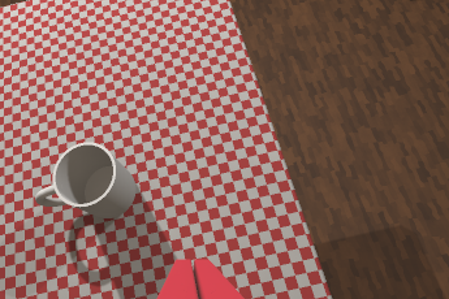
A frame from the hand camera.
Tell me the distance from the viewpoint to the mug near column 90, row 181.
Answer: 48.4 cm
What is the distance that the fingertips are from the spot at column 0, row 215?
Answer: 44.3 cm
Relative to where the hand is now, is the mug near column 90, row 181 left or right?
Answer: Left
